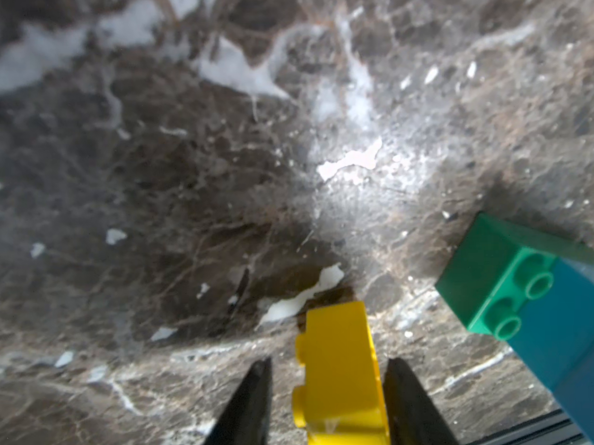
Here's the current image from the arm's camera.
closest between the point at (397,250) and the point at (227,137)	The point at (227,137)
the point at (38,111) camera distance	66 mm
nearer of the point at (418,294) and the point at (563,90)	The point at (563,90)
the small yellow brick at (343,389) depth value	85 mm
